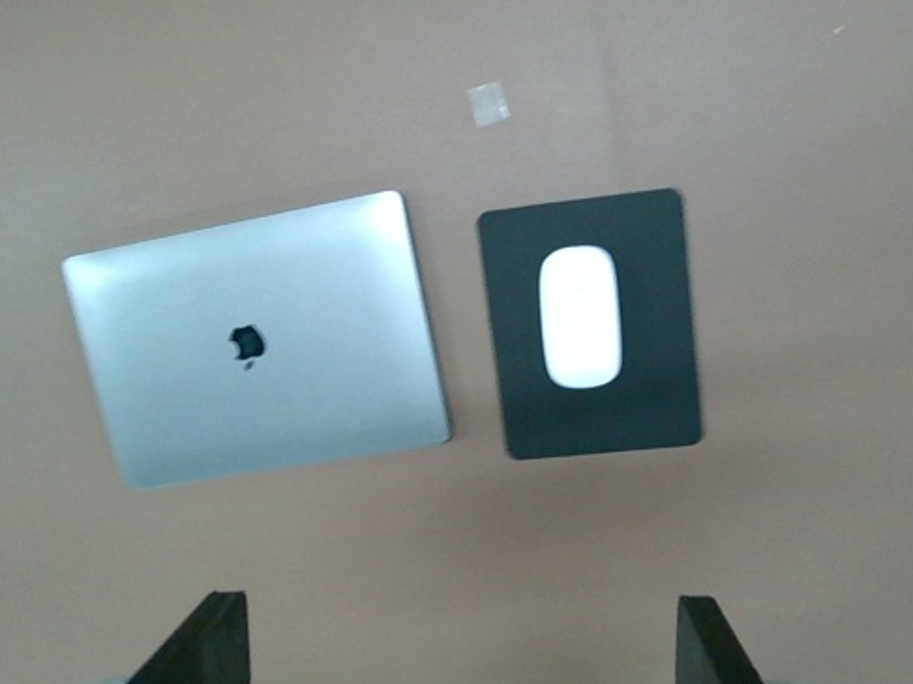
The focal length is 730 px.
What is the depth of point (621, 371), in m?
0.589
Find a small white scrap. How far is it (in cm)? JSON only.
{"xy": [490, 105], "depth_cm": 56.8}
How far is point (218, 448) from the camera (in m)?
0.638
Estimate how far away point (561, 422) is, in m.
0.602
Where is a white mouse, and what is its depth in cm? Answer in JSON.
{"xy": [576, 278], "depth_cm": 58.0}
